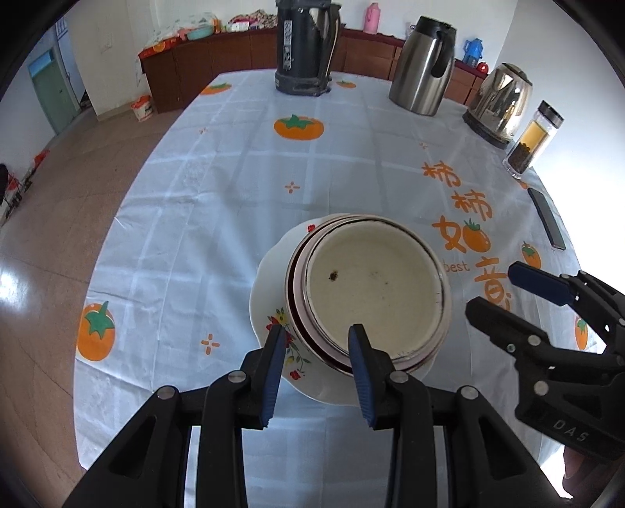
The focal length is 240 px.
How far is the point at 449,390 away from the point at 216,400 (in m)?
0.255

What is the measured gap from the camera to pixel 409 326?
0.519ft

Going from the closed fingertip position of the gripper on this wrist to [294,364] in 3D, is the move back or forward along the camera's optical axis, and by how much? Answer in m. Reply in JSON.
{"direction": "forward", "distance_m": 0.058}

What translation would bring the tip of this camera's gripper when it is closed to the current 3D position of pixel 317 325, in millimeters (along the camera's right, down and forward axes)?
(2, 1, 19)

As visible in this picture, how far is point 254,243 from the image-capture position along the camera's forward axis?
27.6cm

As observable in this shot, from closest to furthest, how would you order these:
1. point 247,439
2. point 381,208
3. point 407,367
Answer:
point 407,367 < point 247,439 < point 381,208

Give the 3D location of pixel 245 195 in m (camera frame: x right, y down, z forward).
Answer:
(-0.095, -0.100, 0.306)

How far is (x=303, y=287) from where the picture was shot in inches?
6.20

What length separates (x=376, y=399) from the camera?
0.232ft

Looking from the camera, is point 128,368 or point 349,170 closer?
point 128,368

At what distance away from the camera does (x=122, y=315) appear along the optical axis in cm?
22.8

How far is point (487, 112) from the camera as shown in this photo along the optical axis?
408 mm

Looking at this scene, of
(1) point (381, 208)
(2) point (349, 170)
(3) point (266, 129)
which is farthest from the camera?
(3) point (266, 129)

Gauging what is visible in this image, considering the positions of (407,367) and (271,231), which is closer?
(407,367)

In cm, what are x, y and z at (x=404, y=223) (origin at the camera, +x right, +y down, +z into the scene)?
(12.0, -6.1, 30.1)

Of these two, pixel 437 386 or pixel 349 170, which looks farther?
pixel 349 170

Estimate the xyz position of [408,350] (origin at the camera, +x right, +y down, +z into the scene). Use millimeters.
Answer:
(64, 56, 150)

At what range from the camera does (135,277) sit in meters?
0.250

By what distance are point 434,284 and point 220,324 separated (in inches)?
8.14

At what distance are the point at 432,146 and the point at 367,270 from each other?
1.244 feet

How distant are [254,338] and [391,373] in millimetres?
180

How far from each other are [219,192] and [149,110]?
2922 millimetres

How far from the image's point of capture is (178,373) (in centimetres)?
20.9

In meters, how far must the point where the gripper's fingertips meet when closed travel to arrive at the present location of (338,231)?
0.073

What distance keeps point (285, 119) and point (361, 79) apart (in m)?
0.335

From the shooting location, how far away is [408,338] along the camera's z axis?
15.5 cm

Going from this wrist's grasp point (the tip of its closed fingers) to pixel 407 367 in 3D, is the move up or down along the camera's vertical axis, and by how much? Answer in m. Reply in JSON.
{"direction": "down", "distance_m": 0.031}
